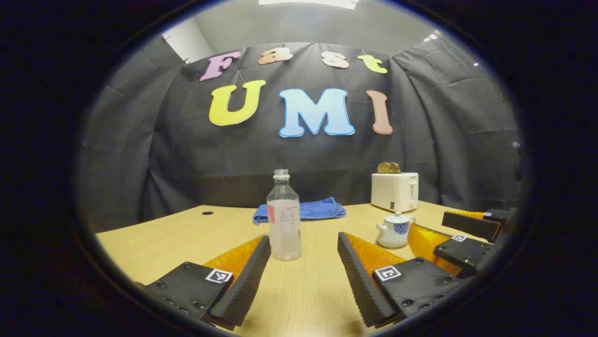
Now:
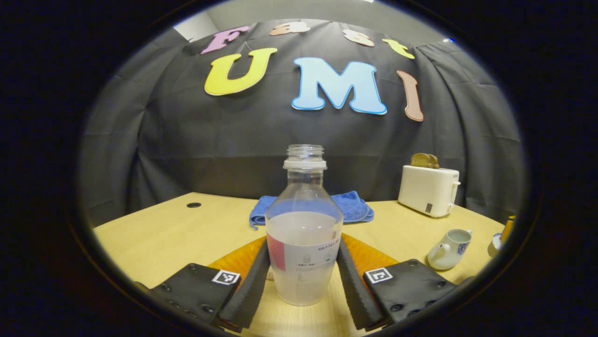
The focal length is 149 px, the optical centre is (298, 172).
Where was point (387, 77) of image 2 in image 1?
[357, 99]
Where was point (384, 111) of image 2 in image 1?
[352, 131]
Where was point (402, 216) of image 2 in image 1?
[370, 213]
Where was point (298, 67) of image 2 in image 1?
[283, 99]
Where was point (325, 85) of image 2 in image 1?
[304, 115]
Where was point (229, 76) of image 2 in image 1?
[228, 108]
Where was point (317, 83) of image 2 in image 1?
[298, 113]
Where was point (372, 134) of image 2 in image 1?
[343, 151]
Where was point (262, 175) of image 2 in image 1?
[260, 188]
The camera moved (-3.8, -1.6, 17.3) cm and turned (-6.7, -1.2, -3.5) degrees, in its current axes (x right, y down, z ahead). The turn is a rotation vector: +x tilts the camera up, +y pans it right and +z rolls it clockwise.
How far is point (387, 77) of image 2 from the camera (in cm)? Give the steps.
In image 1: (357, 99)
Lens distortion: too large to triangulate
Estimated depth: about 46.9 cm
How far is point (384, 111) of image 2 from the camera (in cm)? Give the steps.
In image 1: (352, 131)
Lens distortion: too large to triangulate
Estimated depth: about 49.0 cm
